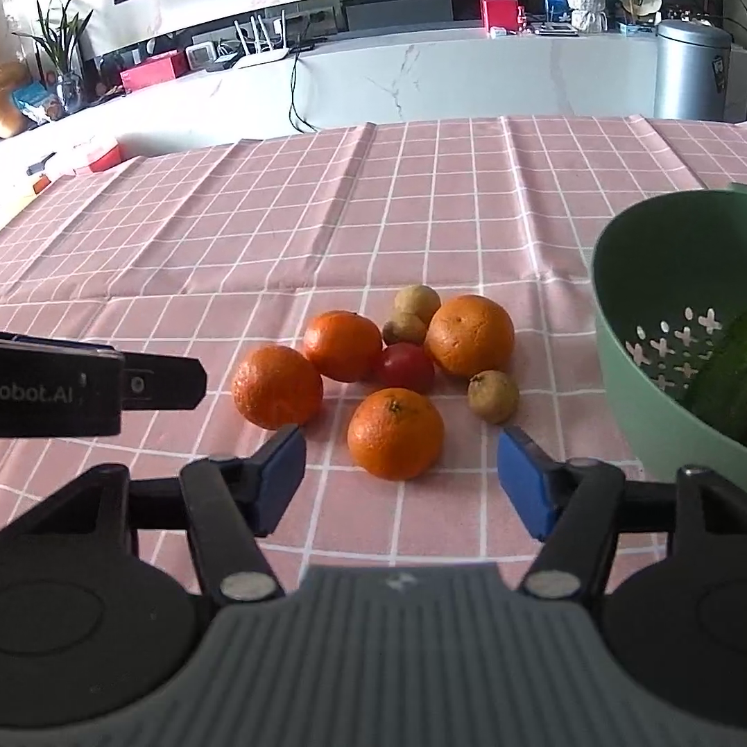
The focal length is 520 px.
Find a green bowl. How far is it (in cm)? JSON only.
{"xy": [631, 276], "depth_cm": 26.0}
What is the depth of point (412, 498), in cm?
23.3
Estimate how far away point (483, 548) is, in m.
0.208
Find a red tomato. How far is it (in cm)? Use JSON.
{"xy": [406, 366], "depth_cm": 27.2}
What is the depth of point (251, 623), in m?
0.048
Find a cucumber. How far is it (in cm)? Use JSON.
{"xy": [736, 376], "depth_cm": 19.1}
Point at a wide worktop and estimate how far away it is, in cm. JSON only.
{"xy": [479, 178], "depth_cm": 47.8}
